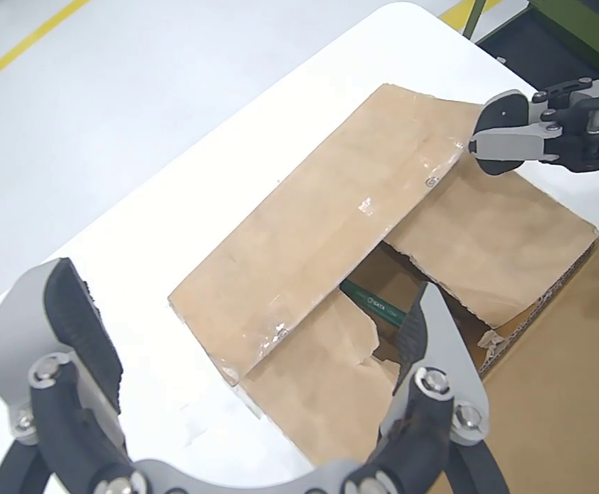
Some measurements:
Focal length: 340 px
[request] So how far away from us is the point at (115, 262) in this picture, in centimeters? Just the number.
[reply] 49.7
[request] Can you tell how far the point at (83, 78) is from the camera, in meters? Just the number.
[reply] 1.452
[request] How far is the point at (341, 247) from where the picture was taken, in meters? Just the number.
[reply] 0.307
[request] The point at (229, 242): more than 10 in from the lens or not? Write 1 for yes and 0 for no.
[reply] 1
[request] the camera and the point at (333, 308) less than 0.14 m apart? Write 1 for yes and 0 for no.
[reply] 0
